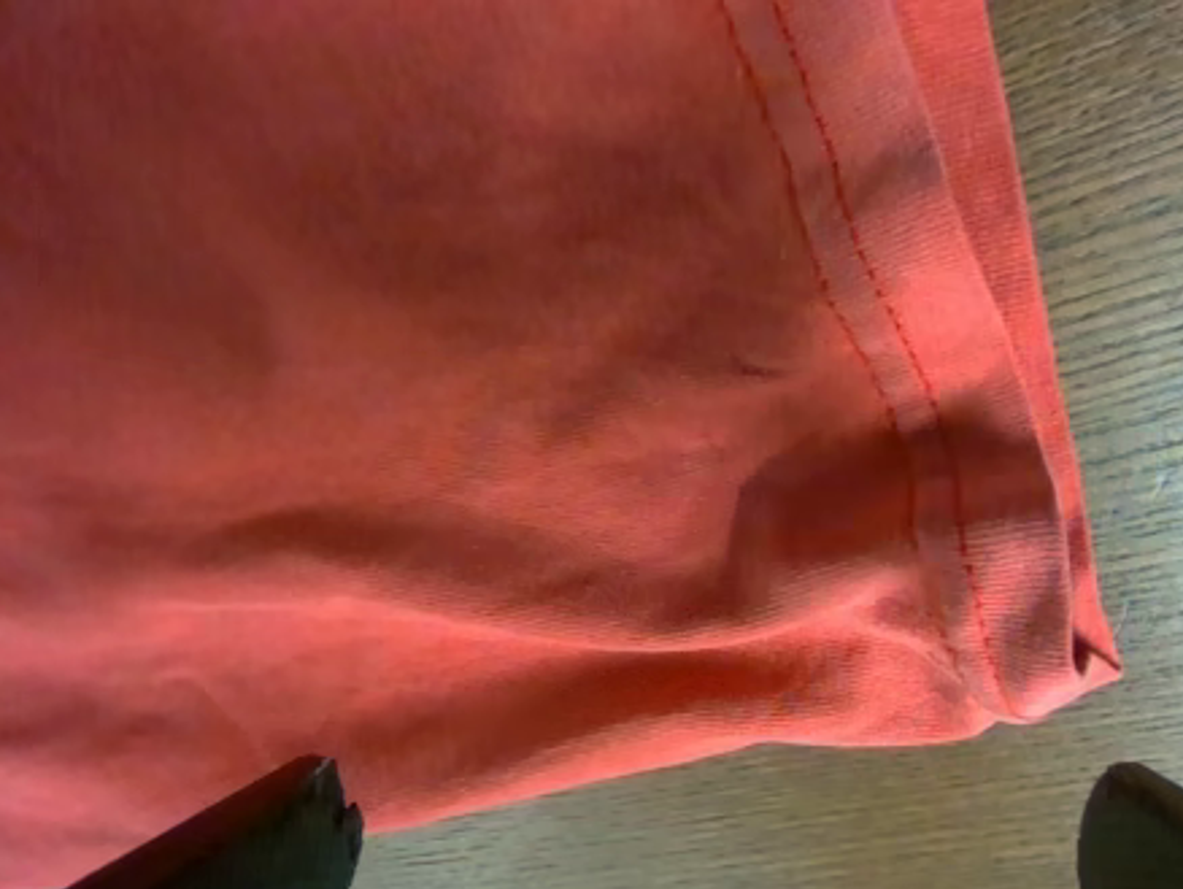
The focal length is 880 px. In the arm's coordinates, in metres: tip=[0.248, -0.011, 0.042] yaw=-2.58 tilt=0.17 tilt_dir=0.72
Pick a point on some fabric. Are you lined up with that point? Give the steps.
Fabric: pixel (468, 444)
Spot straight below the gripper: (765, 586)
Gap right in the picture ≈ -0.050 m
Gap up in the picture ≈ 0.017 m
Picture right, in the arm's axes = (cos(yaw), sin(yaw)) = (cos(-2.58), sin(-2.58)) = (-0.846, -0.533)
Picture up, in the arm's axes = (-sin(yaw), cos(yaw)) = (0.533, -0.846)
Move = gap right × picture right + gap up × picture up = -0.050 × (-0.846, -0.533) + 0.017 × (0.533, -0.846) = (0.051, 0.012) m
Target = tip + move = (0.248, -0.011) + (0.051, 0.012) = (0.299, 0.001) m
Length of the move = √(0.051² + 0.012²) = 0.052 m
Lined up (within 0.02 m)? 0.052 ≥ 0.02, so no
